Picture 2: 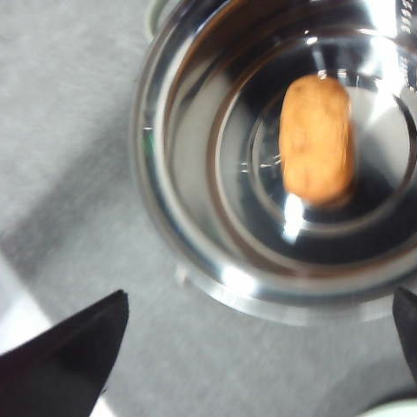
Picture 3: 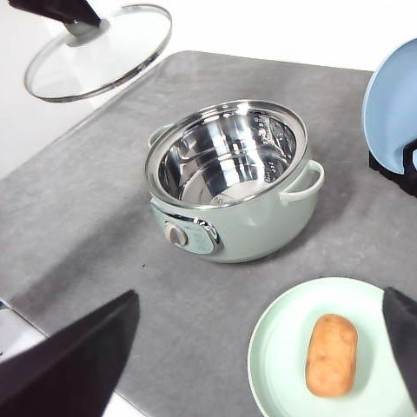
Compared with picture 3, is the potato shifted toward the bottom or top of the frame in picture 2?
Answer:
Top
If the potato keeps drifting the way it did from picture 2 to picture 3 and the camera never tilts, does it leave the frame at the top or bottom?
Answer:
Bottom
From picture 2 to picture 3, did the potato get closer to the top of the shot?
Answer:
No
